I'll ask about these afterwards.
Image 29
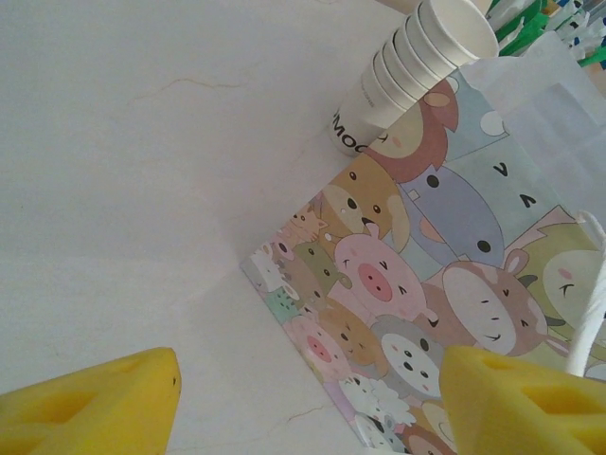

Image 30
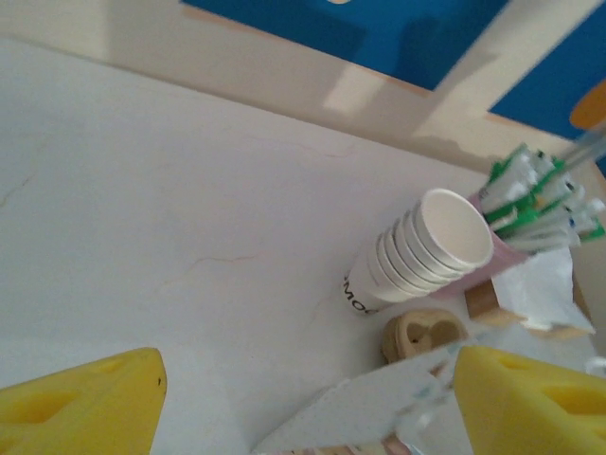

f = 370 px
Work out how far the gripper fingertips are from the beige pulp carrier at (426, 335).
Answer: 42.2 centimetres.
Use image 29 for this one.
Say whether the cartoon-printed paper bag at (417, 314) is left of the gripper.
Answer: No.
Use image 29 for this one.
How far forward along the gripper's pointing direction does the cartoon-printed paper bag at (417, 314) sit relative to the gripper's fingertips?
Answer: 10.1 centimetres.
